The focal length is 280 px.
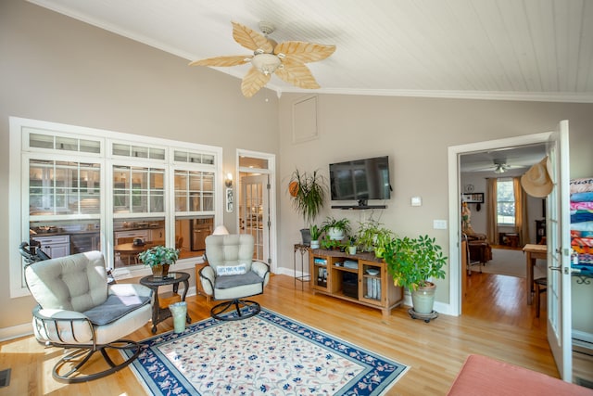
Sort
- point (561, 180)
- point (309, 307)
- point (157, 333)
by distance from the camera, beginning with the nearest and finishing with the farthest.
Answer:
point (561, 180) < point (157, 333) < point (309, 307)

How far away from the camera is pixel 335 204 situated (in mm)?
4926

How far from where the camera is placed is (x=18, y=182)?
3.17m

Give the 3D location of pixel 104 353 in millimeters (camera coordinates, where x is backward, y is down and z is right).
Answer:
(-2605, 1439, -1777)

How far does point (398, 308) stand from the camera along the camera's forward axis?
3.91 meters

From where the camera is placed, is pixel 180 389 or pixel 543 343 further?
pixel 543 343

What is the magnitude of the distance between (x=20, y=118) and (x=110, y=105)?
93cm

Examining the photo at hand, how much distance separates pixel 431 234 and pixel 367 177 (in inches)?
46.7

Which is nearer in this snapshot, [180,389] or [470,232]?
[180,389]

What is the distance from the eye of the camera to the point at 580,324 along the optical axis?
113 inches

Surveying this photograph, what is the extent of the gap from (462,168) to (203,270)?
26.5ft

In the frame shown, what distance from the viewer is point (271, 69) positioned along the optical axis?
263cm

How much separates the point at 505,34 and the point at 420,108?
191 cm

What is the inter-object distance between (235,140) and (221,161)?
50 cm

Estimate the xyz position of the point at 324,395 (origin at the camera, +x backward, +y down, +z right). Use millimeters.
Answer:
(-2123, 1487, 213)

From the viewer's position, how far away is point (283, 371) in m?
2.44

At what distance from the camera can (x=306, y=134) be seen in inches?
211

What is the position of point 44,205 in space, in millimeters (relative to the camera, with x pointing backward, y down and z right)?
(-3363, 88, -3013)

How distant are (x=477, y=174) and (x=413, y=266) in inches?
323

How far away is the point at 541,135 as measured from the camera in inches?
118

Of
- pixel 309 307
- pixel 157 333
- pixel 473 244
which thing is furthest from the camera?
pixel 473 244

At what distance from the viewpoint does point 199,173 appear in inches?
187
